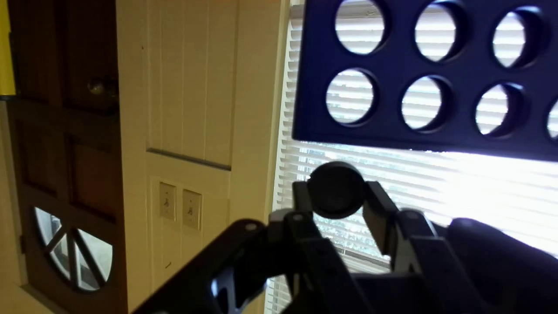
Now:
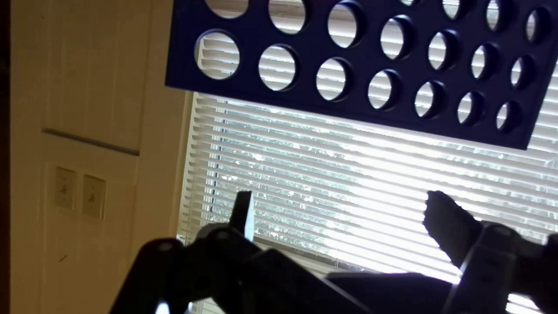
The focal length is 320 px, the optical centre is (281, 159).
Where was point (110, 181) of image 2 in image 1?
[205, 194]
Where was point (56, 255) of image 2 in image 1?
[163, 262]
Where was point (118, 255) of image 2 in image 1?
hidden
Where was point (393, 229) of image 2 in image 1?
hidden
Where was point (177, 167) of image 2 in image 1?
[266, 181]
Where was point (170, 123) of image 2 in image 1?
[258, 137]
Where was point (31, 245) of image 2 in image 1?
[142, 252]
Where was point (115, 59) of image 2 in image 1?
[205, 80]
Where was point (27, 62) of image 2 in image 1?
[132, 90]
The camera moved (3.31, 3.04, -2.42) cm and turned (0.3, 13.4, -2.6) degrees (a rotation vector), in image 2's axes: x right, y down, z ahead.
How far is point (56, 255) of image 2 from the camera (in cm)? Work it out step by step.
Match in image 1: (163, 262)
Lens distortion: small
With the camera's turn undone = (163, 262) rotated by (-0.3, -13.4, 2.6) degrees = (62, 269)
Disparity in y = 269 - 255 = 14 px
Pixels from centre = 269 - 159 = 110 px
Depth = (focal length * move down - pixels from centre * move ahead) / disparity = (320 * 3.04 - 110 * (-2.42)) / 14 = (972.8 - (-266.2)) / 14 = 1239 / 14 = 88.5 cm
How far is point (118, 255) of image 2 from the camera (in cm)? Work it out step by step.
Match in image 1: hidden, so can't triangulate
Depth ~ 84.0 cm
